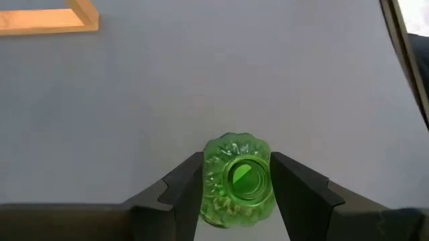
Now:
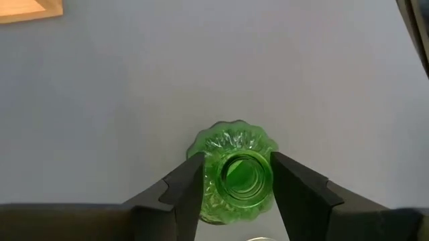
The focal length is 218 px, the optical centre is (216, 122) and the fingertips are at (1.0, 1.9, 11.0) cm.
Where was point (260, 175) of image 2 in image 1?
[262, 178]
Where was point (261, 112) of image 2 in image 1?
[265, 127]
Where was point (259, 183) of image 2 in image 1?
[261, 185]
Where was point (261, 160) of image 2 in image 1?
[264, 163]
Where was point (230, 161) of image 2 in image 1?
[236, 165]
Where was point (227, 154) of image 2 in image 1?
[233, 159]
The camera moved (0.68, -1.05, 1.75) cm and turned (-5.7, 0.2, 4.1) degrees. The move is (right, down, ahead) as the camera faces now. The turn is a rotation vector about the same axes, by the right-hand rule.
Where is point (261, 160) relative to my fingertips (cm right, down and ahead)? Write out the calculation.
Match in image 1: (264, 163)
Lens distortion: small
With the camera's turn undone = (264, 163) rotated by (5.7, -0.2, -4.1) degrees = (265, 137)
Parallax in y = 137 - 160 = -23 px
Pixels from centre = 137 - 122 = 15 px
Depth = (focal length · move down - pixels from centre · move ahead) / parallax = (218 · (-1.05) - 15 · 1.75) / (-23) = (-228.9 - 26.25) / (-23) = -255.15 / (-23) = 11.1 cm
Right of the camera = (x - centre x) · depth / focal length = (261 - 216) · 11.1 / 218 = 2.3 cm
Down from the camera = (y - centre y) · depth / focal length = (160 - 122) · 11.1 / 218 = 1.9 cm
Offset = (right, down, depth) - fingertips = (2.3, 1.9, 11.1) - (1.0, 1.9, 11.0) = (1.3, 0.0, 0.1) cm
Is that point where the fingertips would close? yes
